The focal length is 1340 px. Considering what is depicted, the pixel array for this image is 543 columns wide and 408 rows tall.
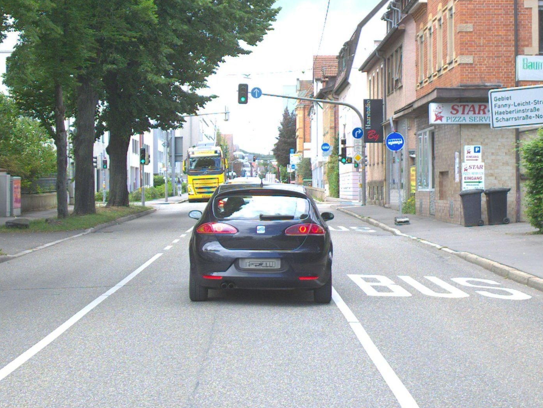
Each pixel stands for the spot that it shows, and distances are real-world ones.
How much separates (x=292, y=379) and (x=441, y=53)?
37.5m

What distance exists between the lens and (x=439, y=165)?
1827 inches

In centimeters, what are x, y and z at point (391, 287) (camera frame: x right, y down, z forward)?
(167, 115, 1853)

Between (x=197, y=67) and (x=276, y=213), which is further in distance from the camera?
(x=197, y=67)

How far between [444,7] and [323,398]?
37.5 meters

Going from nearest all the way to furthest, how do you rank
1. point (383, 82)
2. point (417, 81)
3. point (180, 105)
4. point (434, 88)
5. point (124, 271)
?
point (124, 271)
point (434, 88)
point (417, 81)
point (180, 105)
point (383, 82)

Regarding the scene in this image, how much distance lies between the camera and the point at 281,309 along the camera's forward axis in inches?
597

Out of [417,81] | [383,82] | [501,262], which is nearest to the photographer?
[501,262]

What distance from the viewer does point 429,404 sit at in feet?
30.0

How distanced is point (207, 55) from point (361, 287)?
4570 cm

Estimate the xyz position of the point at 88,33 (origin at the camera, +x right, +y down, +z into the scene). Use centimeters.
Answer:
(-559, -517, 4095)

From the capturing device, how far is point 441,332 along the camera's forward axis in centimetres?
1338

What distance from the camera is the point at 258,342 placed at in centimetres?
1239

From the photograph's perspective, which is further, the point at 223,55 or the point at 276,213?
the point at 223,55

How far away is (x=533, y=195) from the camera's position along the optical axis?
39.4 m

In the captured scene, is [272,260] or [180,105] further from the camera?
[180,105]

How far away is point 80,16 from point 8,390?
32566mm

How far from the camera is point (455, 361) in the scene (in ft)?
37.1

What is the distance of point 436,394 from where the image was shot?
9.55 metres

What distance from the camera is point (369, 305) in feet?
52.5

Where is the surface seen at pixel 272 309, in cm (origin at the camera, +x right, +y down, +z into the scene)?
(1, 118, 1512)

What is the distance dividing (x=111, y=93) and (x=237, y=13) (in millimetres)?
9414

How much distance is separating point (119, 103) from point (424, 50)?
1307 cm
